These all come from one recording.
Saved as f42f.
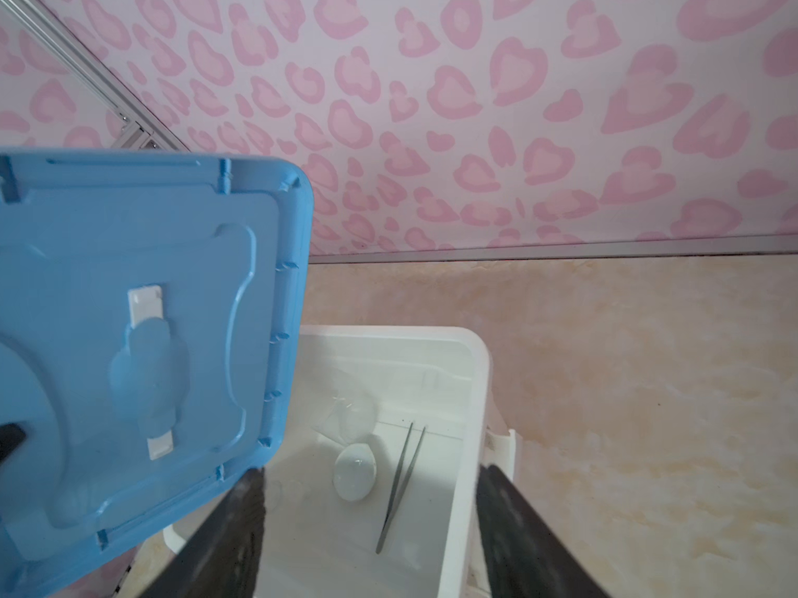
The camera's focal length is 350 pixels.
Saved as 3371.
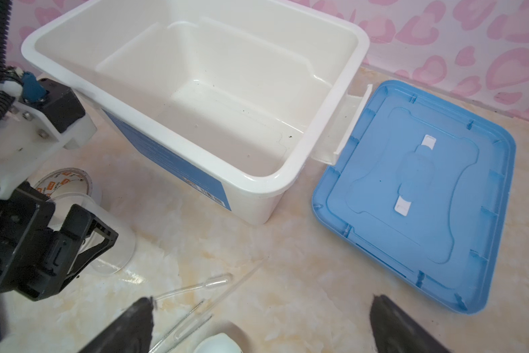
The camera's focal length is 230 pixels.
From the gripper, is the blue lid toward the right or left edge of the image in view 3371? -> right
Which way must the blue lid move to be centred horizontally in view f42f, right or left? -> right
